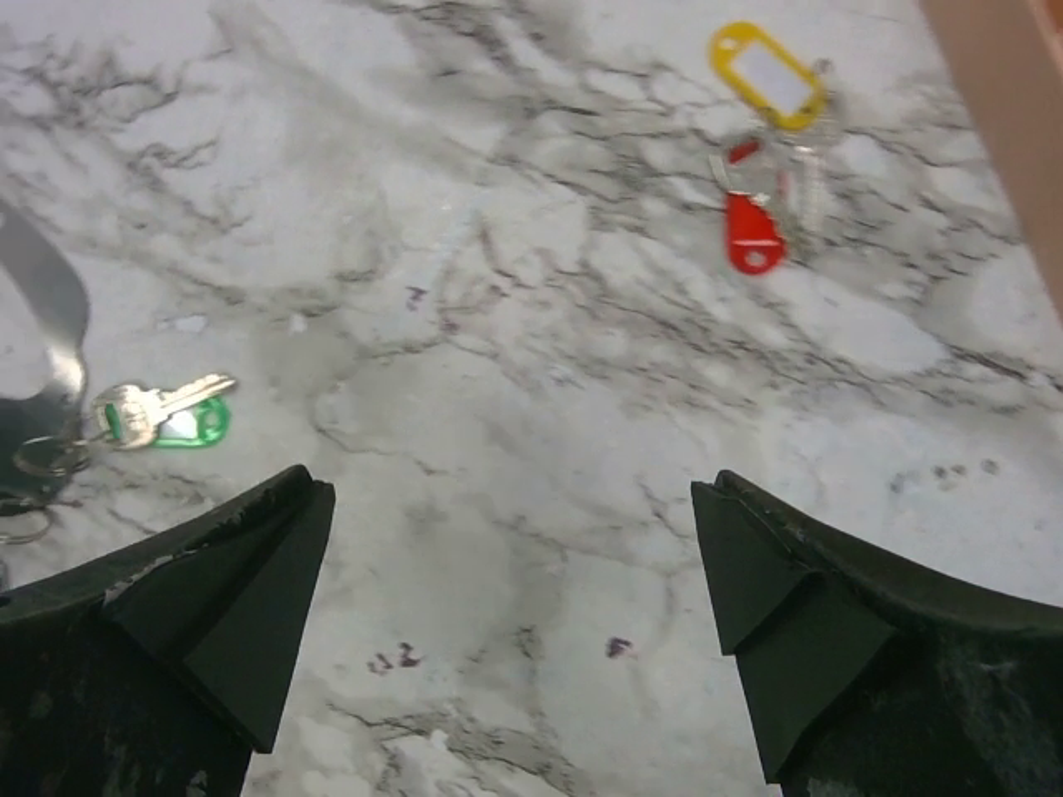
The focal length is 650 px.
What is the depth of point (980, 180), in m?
0.240
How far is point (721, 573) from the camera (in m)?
0.132
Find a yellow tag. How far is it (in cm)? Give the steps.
Location: (769, 78)
Edges: (716, 34), (816, 117)
Apparent size = √((816 - 716)² + (117 - 34)²) = 130 px
Physical size ≈ 4.8 cm
Distance = focal length × physical size / apparent size = 650 × 4.8 / 130 = 24.0 cm
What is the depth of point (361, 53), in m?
0.244
